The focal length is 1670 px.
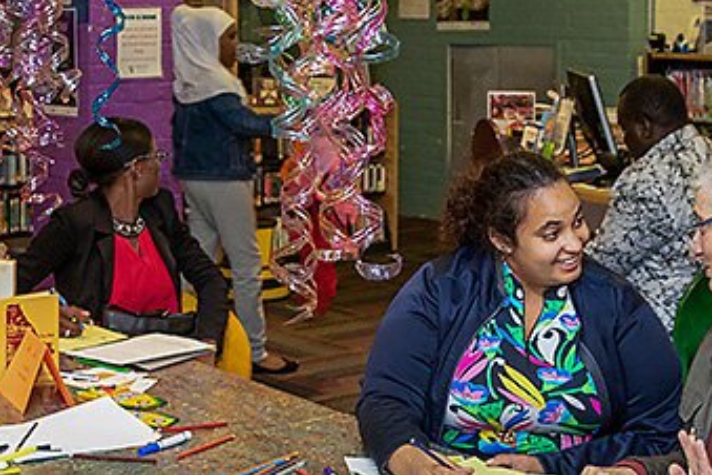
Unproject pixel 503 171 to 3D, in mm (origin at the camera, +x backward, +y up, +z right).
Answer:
(-3434, 133, 297)

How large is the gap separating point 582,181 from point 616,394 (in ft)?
13.3

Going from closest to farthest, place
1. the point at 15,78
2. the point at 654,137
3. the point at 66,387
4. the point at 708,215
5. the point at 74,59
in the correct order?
the point at 708,215 → the point at 66,387 → the point at 15,78 → the point at 654,137 → the point at 74,59

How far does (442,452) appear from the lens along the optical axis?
313 centimetres

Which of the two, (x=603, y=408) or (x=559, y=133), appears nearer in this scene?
(x=603, y=408)

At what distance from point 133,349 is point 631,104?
2394 mm

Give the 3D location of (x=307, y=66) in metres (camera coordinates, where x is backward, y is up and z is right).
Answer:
(-3.24, 0.33, -0.09)

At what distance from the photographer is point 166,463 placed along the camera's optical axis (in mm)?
3155

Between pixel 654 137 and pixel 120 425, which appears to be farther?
pixel 654 137

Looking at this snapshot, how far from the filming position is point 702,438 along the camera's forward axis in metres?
3.03

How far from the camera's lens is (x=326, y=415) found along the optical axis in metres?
3.56

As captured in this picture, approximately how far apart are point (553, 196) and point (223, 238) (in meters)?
4.03

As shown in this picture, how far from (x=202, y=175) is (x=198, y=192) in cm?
8

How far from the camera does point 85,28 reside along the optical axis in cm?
747

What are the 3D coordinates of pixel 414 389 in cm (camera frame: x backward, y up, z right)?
(-335, -30, 12)

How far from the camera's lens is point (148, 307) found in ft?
16.2

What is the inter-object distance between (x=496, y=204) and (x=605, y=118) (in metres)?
4.30

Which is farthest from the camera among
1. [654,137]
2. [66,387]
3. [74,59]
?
[74,59]

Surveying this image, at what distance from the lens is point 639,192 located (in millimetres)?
5553

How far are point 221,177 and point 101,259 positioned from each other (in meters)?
2.44

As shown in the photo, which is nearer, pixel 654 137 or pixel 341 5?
pixel 341 5

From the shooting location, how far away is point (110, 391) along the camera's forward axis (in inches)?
146

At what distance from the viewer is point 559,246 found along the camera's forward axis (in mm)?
3334
